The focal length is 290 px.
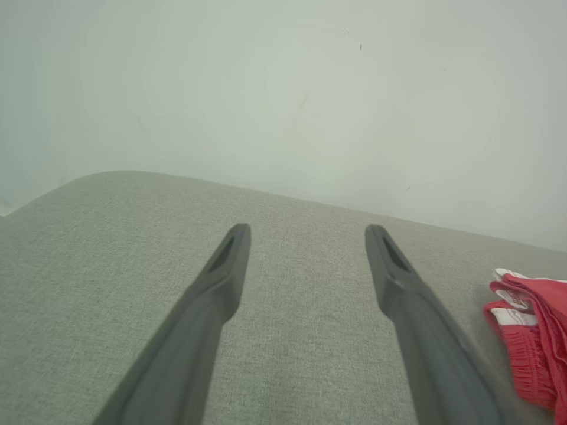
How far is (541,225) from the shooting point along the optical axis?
2.100 feet

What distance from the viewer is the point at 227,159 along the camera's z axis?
62.7 cm

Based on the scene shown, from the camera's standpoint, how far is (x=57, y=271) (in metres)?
0.25

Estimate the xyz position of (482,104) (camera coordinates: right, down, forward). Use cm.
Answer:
(39.7, -21.7, 54.2)

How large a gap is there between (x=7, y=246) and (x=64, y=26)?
489mm

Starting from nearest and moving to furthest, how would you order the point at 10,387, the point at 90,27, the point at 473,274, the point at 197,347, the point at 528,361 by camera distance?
1. the point at 197,347
2. the point at 10,387
3. the point at 528,361
4. the point at 473,274
5. the point at 90,27

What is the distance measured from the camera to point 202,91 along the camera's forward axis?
22.59 inches

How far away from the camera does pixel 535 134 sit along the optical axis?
55.7cm

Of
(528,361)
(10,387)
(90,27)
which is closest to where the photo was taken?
(10,387)

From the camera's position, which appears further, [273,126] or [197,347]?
[273,126]

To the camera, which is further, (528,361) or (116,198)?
(116,198)

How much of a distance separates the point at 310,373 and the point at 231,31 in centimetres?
56.8

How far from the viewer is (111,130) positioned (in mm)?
617

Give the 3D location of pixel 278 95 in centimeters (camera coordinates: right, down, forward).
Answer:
(-0.9, -23.1, 56.7)

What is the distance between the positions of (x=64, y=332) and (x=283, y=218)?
0.25 m

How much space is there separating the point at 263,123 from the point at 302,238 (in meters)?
0.33

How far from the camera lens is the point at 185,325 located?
6.6 centimetres

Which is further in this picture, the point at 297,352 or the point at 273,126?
the point at 273,126

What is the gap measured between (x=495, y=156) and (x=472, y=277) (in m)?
0.40

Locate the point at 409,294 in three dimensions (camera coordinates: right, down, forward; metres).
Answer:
(0.034, 0.022, 0.073)

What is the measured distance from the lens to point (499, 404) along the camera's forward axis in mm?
47

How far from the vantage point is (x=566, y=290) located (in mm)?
230

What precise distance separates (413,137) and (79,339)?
0.62 metres
